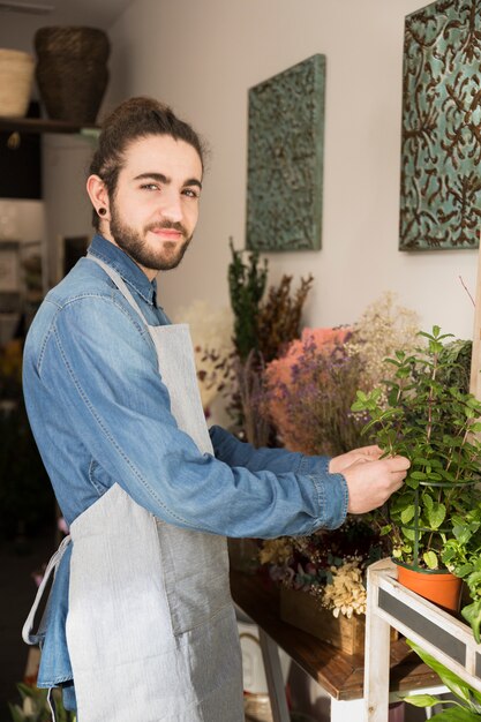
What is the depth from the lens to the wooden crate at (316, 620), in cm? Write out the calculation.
Edges: (279, 603), (364, 639)
Real size parallel to the image plane ~ 19.3 cm
Apparent size = sqrt((364 - 279)**2 + (639 - 603)**2) = 92 px
Focal length ~ 860 px
Depth = focal length * real size / apparent size = 860 * 19.3 / 92 = 180.4 cm
